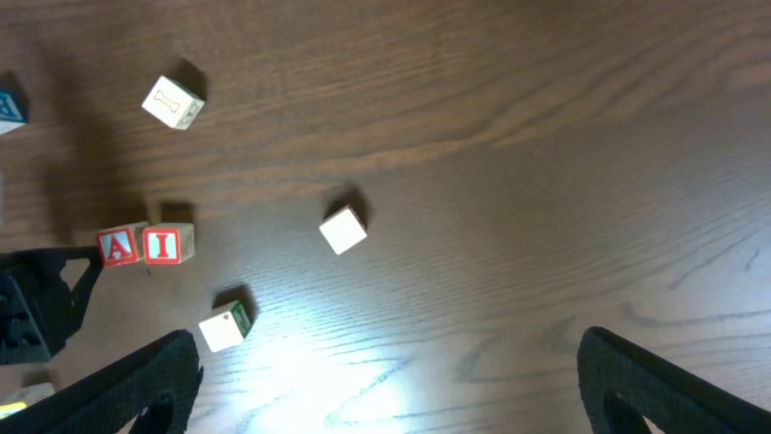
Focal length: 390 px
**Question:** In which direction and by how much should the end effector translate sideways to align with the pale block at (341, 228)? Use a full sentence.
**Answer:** Seen from the wrist camera, the pale block at (341, 228) is offset from the fingertips by 0.036 m left.

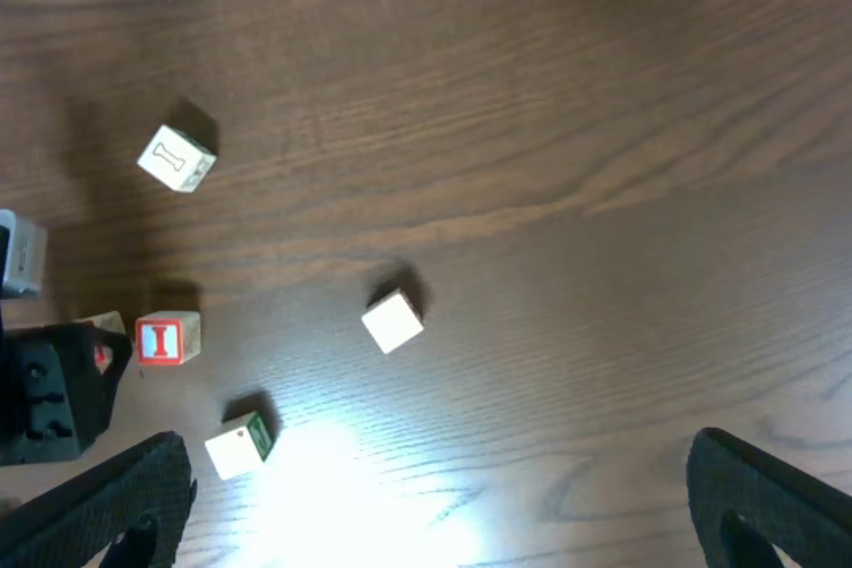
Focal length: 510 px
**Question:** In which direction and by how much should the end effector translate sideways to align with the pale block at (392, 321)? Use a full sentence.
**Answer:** Seen from the wrist camera, the pale block at (392, 321) is offset from the fingertips by 0.027 m left.

